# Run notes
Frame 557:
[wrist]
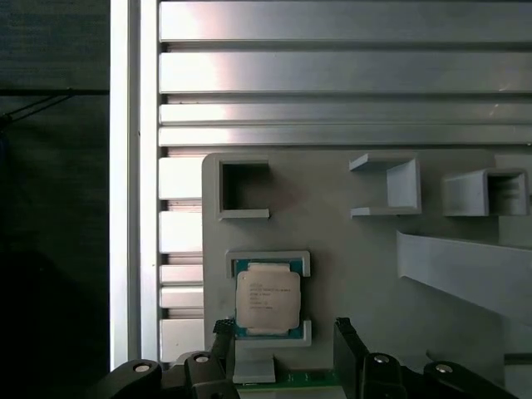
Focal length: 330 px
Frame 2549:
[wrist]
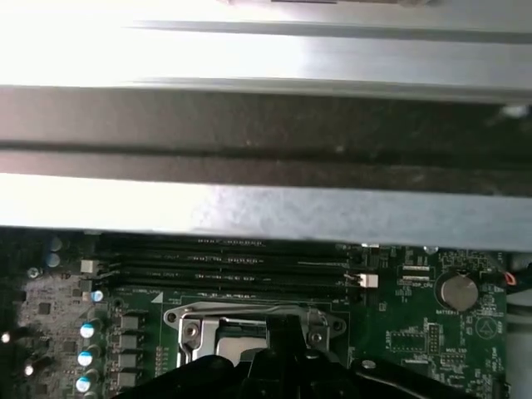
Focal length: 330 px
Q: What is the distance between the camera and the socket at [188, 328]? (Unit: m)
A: Somewhere near 0.182 m.
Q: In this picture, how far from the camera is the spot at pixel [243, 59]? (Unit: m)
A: About 0.221 m.
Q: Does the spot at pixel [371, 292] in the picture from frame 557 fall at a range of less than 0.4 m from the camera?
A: yes
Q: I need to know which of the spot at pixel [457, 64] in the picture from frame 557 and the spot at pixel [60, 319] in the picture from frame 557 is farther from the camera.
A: Probably the spot at pixel [60, 319] in the picture from frame 557.
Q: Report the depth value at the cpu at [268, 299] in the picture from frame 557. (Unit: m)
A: Maybe 0.222 m.
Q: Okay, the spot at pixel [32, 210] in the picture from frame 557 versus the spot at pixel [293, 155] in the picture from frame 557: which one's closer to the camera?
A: The spot at pixel [293, 155] in the picture from frame 557, by the look of it.
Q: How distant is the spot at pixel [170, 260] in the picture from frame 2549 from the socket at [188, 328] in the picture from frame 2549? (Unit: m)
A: ~0.039 m
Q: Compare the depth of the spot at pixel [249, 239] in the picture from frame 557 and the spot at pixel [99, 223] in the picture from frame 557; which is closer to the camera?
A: The spot at pixel [249, 239] in the picture from frame 557 is the nearer one.
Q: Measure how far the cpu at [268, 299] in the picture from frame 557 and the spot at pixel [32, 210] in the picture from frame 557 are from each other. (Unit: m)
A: I get 1.151 m.
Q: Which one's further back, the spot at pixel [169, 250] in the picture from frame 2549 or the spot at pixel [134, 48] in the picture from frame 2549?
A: The farther one is the spot at pixel [134, 48] in the picture from frame 2549.
